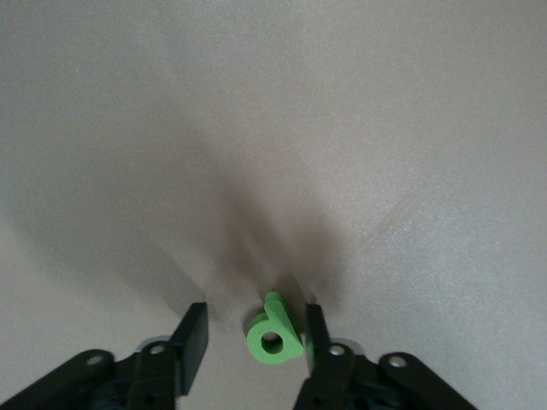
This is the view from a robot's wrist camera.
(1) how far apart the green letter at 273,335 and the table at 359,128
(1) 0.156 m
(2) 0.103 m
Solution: 2
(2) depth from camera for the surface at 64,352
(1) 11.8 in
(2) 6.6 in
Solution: 2
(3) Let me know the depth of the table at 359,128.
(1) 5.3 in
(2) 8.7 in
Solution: 1
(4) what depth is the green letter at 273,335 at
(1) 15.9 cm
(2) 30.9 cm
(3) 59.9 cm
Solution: 1
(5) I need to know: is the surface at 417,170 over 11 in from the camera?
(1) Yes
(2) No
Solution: 2
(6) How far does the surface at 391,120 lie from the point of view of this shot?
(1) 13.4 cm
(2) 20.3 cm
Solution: 1
